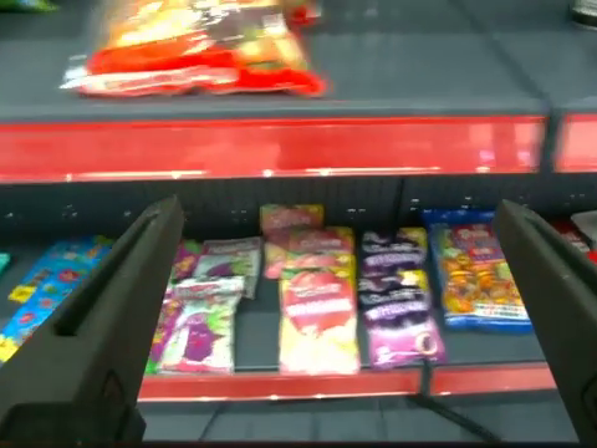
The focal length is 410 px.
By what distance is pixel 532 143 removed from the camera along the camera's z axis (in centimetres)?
28.6

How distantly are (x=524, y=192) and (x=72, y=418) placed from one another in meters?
0.810

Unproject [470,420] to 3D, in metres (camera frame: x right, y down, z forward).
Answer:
(0.385, 0.437, 0.896)

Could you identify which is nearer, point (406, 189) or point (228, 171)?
point (228, 171)

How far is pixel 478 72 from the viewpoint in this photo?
32.4 centimetres

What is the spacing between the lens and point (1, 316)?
26.46 inches

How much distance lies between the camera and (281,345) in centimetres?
59.9

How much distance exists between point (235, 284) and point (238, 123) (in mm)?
394

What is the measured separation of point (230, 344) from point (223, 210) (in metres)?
0.254

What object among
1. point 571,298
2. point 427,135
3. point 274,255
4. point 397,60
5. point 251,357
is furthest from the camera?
point 274,255

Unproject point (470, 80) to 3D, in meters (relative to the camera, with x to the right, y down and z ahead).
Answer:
(0.134, -0.111, 0.315)

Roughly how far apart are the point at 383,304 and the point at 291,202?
0.794 feet

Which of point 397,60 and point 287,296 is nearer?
point 397,60

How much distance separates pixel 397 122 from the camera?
10.97 inches

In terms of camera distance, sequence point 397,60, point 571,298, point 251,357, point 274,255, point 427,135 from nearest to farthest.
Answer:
1. point 571,298
2. point 427,135
3. point 397,60
4. point 251,357
5. point 274,255

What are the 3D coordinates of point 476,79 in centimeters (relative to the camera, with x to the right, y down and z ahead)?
(13.9, -11.3, 31.7)

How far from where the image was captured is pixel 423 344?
0.584 meters

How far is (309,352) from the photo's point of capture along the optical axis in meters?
0.584

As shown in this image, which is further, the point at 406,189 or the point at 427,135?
the point at 406,189

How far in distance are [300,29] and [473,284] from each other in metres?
0.455

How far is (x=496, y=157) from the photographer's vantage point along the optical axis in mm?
288

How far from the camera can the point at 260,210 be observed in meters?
0.740

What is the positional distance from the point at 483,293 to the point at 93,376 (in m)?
0.639
